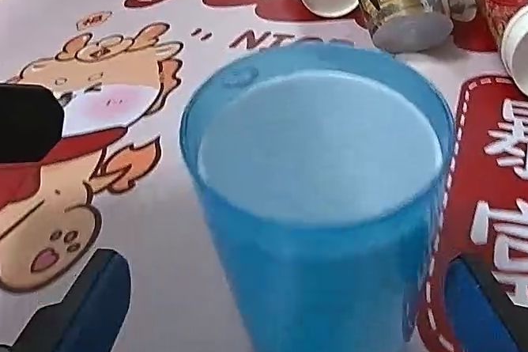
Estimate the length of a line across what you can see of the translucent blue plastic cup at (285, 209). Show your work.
Physical size ≈ 5.2 cm
Edges: (197, 192), (431, 239)
Apparent size = √((431 - 197)² + (239 - 192)²) = 239 px
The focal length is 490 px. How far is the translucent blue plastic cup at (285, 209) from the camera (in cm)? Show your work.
Distance = focal length × physical size / apparent size = 490 × 5.2 / 239 = 10.7 cm
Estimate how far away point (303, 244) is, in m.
0.091
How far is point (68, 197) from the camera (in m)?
0.248
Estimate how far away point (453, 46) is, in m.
0.342
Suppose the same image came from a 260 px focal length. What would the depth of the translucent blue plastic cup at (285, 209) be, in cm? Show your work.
Distance = focal length × physical size / apparent size = 260 × 5.2 / 239 = 5.7 cm
